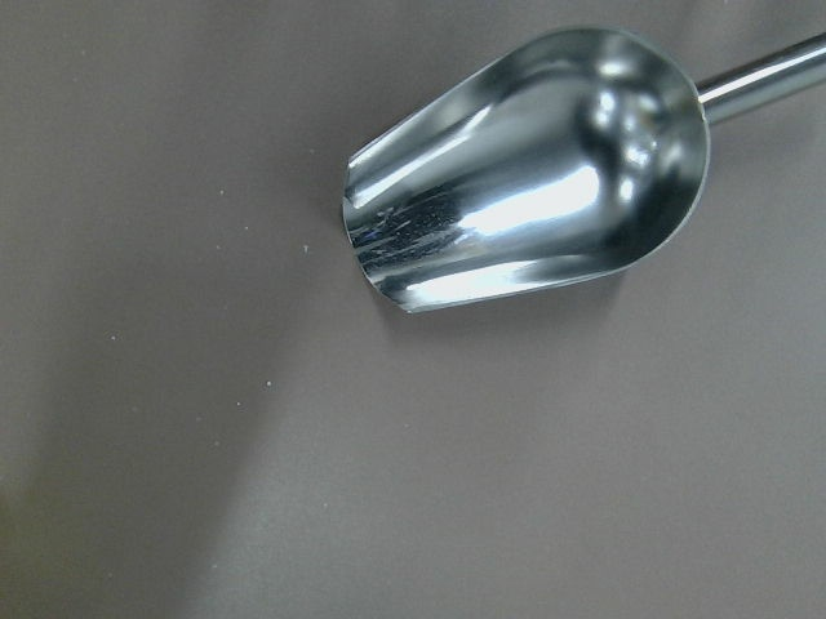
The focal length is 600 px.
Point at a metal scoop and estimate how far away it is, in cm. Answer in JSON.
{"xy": [542, 168], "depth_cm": 25.2}
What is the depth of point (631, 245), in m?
0.242
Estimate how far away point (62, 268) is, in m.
0.258
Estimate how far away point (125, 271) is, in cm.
26.0
